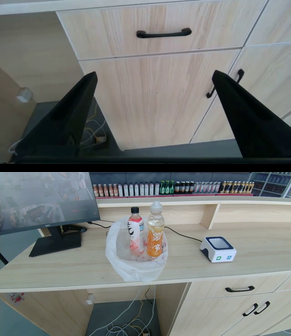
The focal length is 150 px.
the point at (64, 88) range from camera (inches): 45
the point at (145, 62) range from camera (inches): 18
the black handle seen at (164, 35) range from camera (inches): 14
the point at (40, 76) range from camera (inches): 40
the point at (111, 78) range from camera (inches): 19
